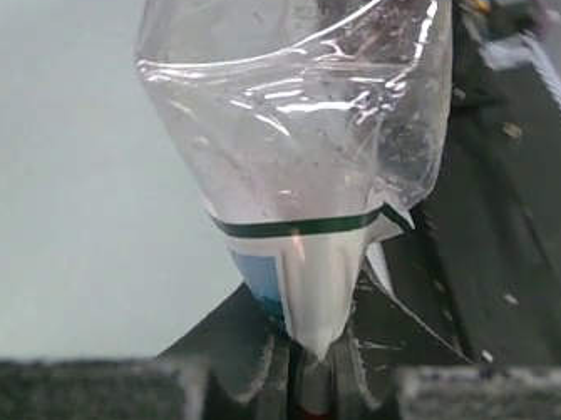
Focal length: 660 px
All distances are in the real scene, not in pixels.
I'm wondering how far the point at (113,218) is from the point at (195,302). 0.094 meters
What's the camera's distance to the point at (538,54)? 0.488 meters
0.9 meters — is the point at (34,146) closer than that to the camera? yes
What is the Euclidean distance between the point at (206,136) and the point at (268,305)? 0.025 meters
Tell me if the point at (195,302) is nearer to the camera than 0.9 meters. yes
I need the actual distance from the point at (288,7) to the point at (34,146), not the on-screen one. 0.452 meters
